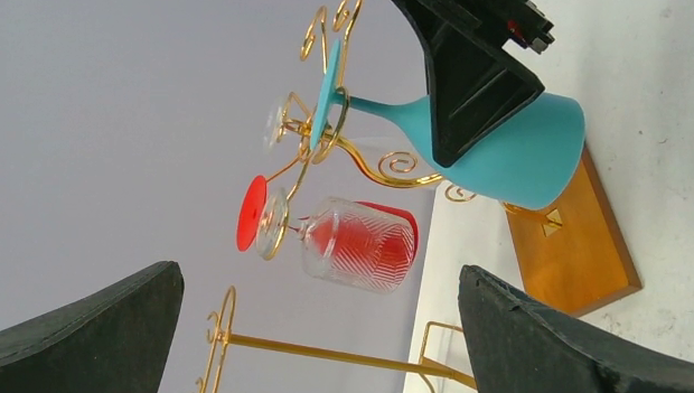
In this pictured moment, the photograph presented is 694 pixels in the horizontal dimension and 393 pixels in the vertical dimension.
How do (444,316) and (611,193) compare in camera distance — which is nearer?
(611,193)

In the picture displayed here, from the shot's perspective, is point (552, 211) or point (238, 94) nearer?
point (552, 211)

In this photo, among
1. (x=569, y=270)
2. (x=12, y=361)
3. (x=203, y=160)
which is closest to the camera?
(x=12, y=361)

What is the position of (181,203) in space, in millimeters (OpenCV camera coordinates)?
(-228, 9, 663)

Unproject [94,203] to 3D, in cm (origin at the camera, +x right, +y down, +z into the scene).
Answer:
(-33.0, 0.9, 62.2)

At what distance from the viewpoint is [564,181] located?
319mm

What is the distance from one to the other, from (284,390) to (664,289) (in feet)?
1.615

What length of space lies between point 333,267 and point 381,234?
0.051m

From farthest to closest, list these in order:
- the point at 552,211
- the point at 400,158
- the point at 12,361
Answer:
the point at 552,211, the point at 400,158, the point at 12,361

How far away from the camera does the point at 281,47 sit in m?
0.757

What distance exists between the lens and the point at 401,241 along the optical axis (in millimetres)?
415

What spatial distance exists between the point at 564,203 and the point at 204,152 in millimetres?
472

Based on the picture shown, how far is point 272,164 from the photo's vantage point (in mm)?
725

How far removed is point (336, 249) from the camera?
14.77 inches

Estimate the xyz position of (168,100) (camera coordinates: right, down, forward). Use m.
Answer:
(-0.251, -0.135, 0.678)

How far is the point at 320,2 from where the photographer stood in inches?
31.37

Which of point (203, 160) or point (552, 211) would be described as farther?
point (203, 160)

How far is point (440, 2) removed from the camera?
0.796 ft

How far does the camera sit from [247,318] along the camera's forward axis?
0.677 meters

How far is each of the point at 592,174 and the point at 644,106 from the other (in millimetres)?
83

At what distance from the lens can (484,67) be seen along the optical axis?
0.269 metres

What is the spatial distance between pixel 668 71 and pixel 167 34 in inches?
24.42

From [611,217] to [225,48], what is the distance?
21.92 inches
